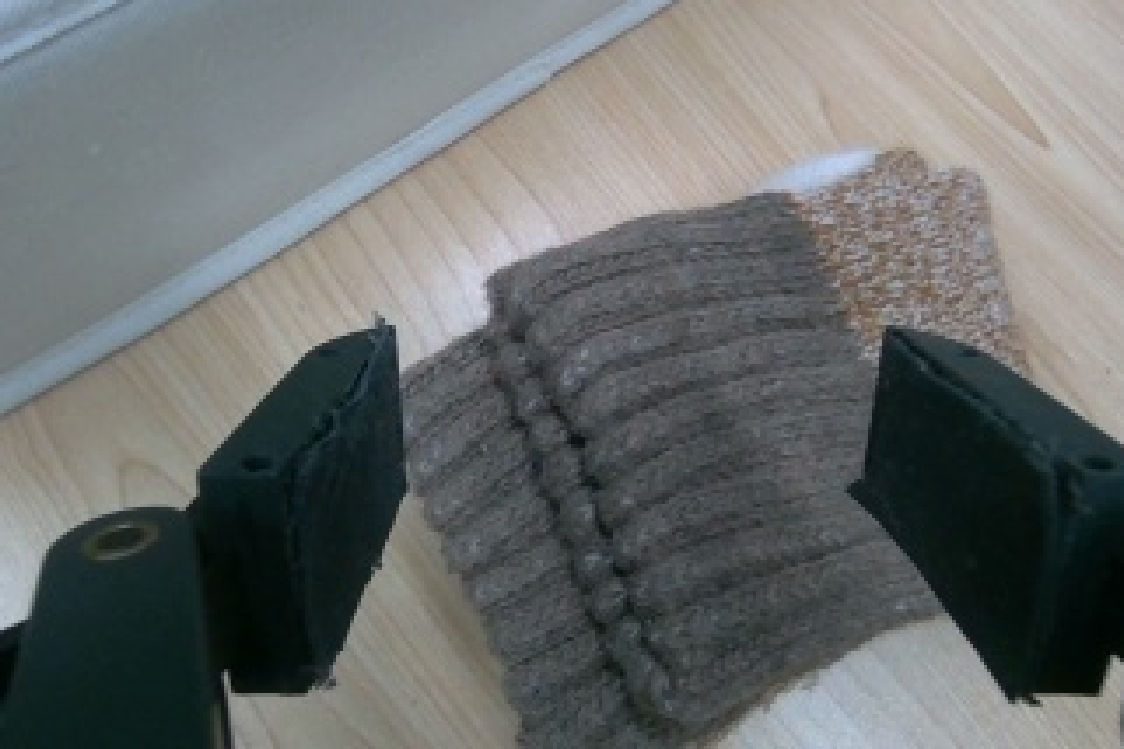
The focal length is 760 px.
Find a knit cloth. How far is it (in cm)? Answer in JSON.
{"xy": [639, 421], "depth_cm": 12.8}
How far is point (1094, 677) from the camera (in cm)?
7.0
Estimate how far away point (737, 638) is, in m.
0.118
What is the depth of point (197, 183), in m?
0.178
